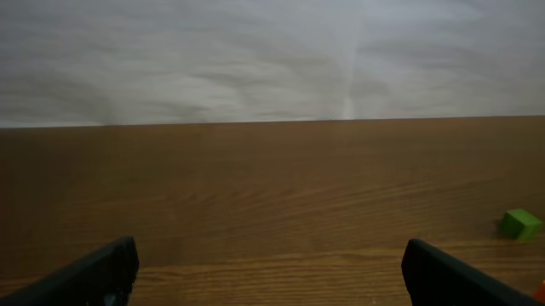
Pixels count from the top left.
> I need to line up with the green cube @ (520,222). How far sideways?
Right: 0.296 m.
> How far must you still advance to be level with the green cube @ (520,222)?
0.209 m.
